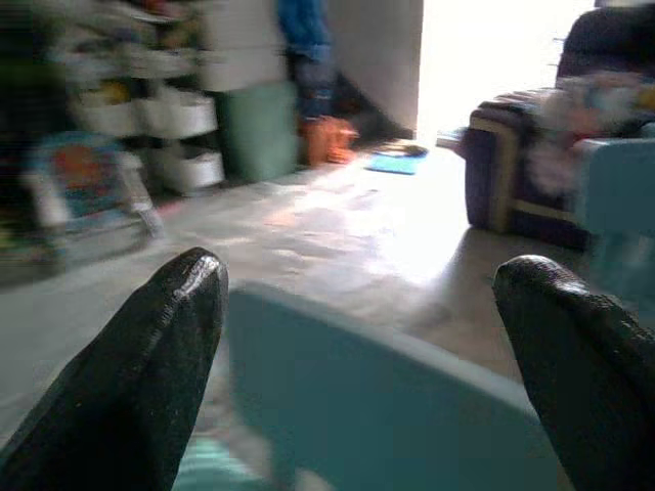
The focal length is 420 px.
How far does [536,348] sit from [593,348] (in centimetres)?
1.8

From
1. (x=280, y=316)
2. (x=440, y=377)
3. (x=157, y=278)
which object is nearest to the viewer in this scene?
(x=157, y=278)

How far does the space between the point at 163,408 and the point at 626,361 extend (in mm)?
70

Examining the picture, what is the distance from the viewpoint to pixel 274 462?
1.524 feet

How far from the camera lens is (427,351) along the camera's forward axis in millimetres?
333

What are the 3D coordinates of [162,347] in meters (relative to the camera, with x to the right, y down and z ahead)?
(-0.026, 0.016, 0.065)

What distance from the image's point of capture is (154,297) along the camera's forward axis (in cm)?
7.8

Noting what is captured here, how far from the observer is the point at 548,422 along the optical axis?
0.08m

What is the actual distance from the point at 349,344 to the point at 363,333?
1.5cm

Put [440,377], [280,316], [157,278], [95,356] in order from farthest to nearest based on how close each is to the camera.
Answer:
[280,316], [440,377], [157,278], [95,356]

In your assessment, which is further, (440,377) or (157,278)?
(440,377)

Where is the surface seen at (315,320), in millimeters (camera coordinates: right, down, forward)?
(-11, 70, 371)

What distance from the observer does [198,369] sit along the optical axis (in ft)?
0.27

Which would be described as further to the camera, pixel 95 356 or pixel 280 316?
pixel 280 316

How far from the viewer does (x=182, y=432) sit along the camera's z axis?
75 mm

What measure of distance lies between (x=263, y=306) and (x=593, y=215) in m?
0.76

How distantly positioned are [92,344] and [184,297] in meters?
0.03

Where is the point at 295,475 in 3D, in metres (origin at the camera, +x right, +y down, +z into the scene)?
(-0.035, 0.252, 0.451)

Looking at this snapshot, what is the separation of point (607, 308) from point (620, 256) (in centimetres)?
98.0

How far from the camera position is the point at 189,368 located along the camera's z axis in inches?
2.94

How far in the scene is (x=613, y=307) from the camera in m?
0.07

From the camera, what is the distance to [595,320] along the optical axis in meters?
0.07
